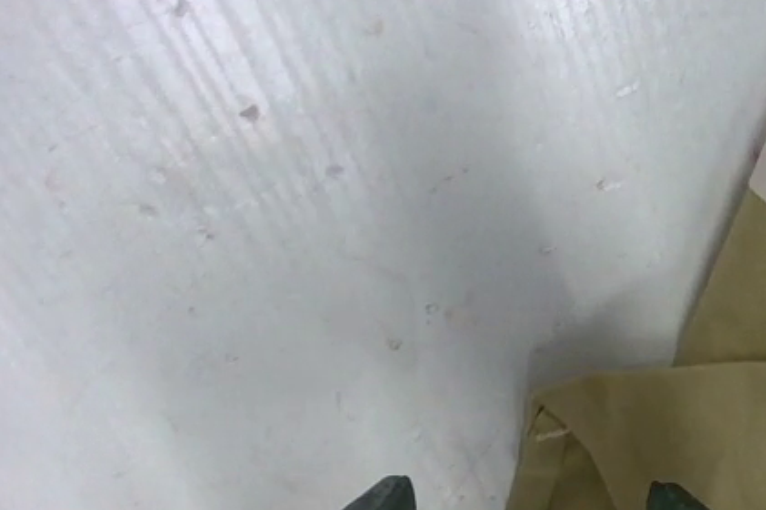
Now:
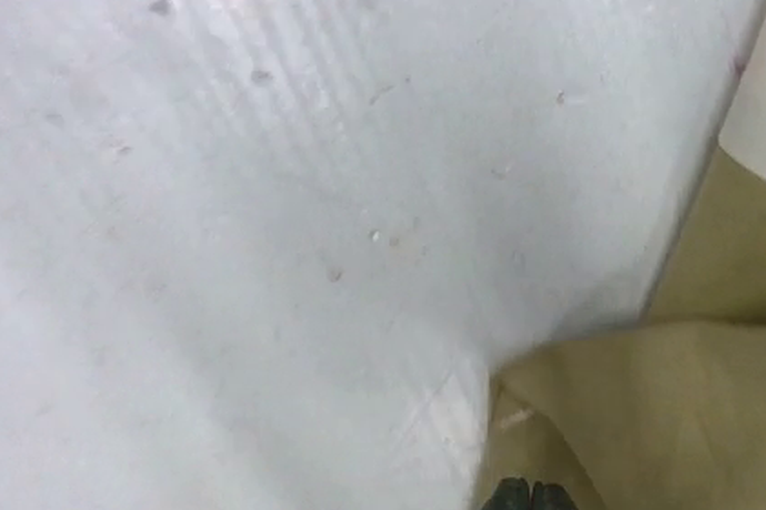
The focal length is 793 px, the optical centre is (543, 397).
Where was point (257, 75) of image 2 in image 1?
[331, 169]
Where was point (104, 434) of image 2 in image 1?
[173, 496]
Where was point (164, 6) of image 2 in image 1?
[254, 112]
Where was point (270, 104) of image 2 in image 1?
[341, 194]
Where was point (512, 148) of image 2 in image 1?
[556, 228]
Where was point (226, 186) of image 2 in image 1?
[299, 267]
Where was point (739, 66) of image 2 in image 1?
[757, 154]
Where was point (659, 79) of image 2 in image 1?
[687, 166]
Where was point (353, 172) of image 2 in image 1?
[414, 252]
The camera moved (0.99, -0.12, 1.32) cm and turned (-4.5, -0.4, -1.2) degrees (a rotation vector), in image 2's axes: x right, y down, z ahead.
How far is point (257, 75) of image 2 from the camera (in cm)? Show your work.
Match in image 1: (331, 169)
Lens distortion: small
Without the rotation = (331, 169) rotated by (4.5, 0.4, 1.2) degrees = (337, 96)
Disparity in x = 337 − 257 = 80 px
Pixels from centre = 337 − 543 = -206 px
Depth = (focal length × move right − pixels from centre × move ahead) ÷ disparity = (793 × 0.99 − (-206) × 1.32) ÷ 80 = (785.07 − (-271.92)) ÷ 80 = 1056.99 ÷ 80 = 13.2 cm
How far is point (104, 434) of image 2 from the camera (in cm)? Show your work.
Match in image 1: (173, 496)
Lens distortion: small
Without the rotation = (173, 496) rotated by (4.5, 0.4, 1.2) degrees = (181, 425)
Disparity in x = 181 − 104 = 77 px
Pixels from centre = 181 − 543 = -362 px
Depth = (focal length × move right − pixels from centre × move ahead) ÷ disparity = (793 × 0.99 − (-362) × 1.32) ÷ 77 = (785.07 − (-477.84)) ÷ 77 = 1262.91 ÷ 77 = 16.4 cm
